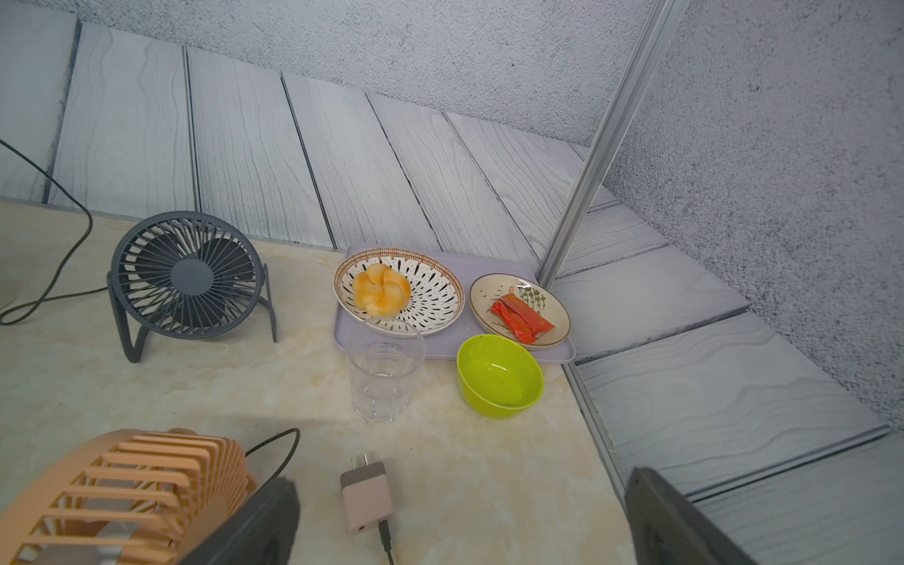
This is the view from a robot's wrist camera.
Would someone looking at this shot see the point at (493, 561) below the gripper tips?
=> yes
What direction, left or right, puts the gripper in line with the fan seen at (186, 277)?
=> left
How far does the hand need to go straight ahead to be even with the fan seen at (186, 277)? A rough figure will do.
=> around 24 cm
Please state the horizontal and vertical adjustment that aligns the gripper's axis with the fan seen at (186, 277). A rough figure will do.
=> 28 cm to the left, 4 cm down
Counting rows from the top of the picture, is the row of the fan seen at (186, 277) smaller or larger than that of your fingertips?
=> smaller
